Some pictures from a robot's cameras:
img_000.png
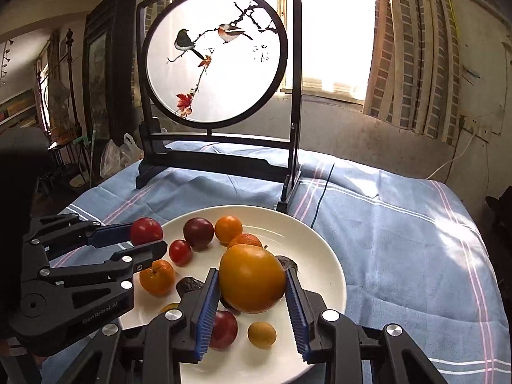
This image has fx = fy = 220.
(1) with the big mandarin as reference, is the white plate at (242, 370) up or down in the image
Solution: Down.
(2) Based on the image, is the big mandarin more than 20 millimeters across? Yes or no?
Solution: Yes.
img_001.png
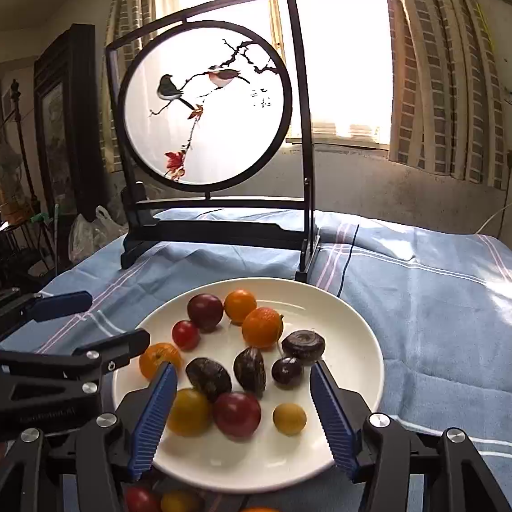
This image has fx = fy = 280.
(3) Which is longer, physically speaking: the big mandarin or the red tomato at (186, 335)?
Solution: The big mandarin.
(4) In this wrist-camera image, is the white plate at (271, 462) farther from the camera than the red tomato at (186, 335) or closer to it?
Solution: Closer.
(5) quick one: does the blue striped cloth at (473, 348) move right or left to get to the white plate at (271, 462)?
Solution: Left.
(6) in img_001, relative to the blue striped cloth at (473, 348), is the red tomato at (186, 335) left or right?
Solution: Left.
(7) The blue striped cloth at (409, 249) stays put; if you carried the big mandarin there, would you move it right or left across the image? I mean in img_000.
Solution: Right.
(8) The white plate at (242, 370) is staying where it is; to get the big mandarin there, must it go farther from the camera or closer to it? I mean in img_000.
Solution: Farther.
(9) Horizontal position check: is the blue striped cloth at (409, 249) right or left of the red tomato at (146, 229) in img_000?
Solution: Right.
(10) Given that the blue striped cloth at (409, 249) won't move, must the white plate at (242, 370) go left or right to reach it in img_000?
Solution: Right.
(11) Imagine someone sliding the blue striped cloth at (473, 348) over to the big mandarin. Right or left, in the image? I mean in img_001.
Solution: Left.
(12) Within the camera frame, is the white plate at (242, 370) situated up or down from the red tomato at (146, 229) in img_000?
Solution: Down.
